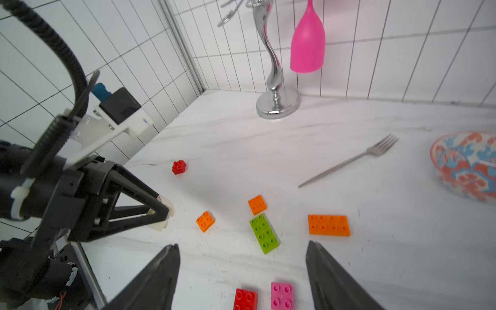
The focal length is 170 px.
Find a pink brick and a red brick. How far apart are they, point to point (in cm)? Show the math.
Pink brick: pixel (281, 296), depth ≈ 25.2 cm
Red brick: pixel (245, 299), depth ≈ 26.4 cm
Offset in the image plane ≈ 5.4 cm
Depth offset = 26.4 - 25.2 = 1.2 cm
Total distance = √(offset in the image plane² + depth offset²) = √(5.4² + 1.2²) = 5.5 cm
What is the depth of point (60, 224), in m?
0.148
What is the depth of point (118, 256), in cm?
39.2
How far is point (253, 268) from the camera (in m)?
0.303
